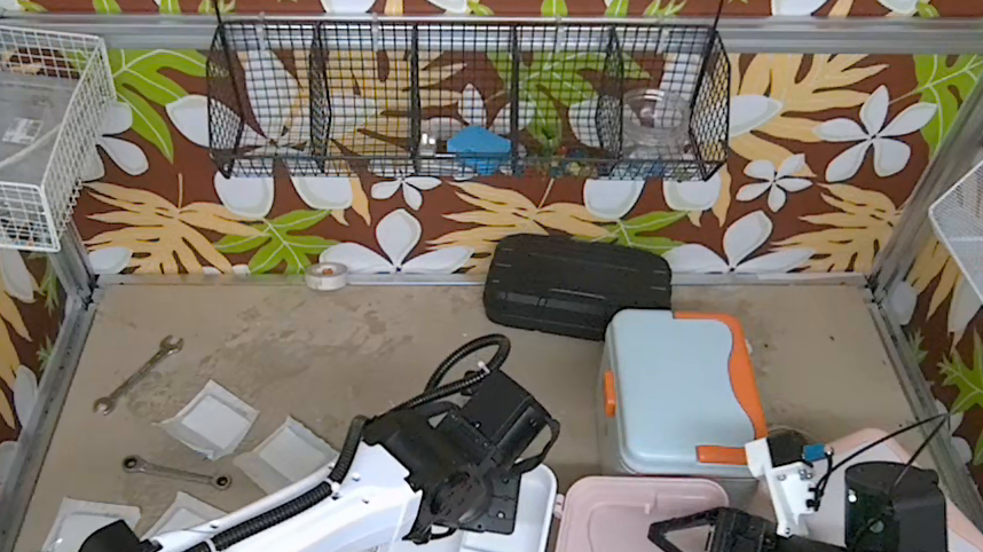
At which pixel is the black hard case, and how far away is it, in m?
(574, 284), 1.121 m
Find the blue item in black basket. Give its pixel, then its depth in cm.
(482, 151), 96.4 cm
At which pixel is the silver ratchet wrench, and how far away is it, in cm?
(134, 464), 103.1 cm
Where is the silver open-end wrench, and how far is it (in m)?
(167, 344), 1.156 m
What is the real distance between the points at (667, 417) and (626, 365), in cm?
7.9
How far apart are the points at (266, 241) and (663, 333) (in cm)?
59.2
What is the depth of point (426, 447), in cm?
61.2
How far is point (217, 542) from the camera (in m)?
0.483
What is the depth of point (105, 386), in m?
1.111
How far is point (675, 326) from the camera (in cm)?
98.0
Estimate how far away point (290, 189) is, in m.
1.147
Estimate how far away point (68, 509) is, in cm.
99.3
